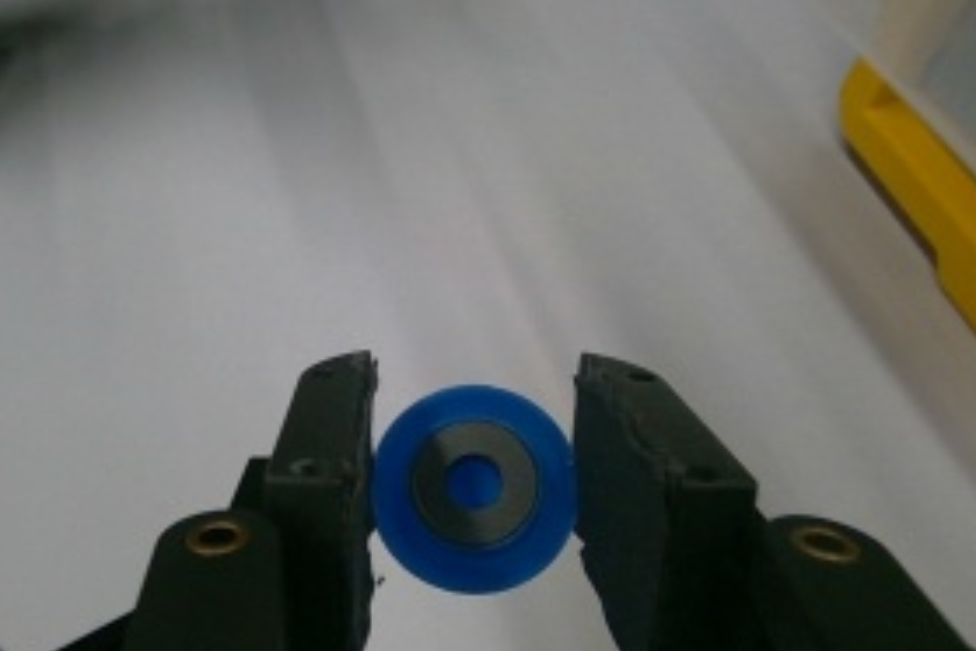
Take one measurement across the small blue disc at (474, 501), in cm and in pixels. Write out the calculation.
True span ≈ 2.4 cm
Edge pixels: (474, 386), (474, 593)
Span in the image = 593 - 386 = 207 px
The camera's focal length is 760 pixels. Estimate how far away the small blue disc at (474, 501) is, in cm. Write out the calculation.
Depth = focal length × true span / span in the image = 760 × 2.4 / 207 = 8.8 cm
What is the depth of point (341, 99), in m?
0.32
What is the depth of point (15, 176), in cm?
30.7
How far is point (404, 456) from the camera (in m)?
0.09
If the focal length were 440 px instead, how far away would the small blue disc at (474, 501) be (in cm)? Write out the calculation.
Depth = focal length × true span / span in the image = 440 × 2.4 / 207 = 5.1 cm
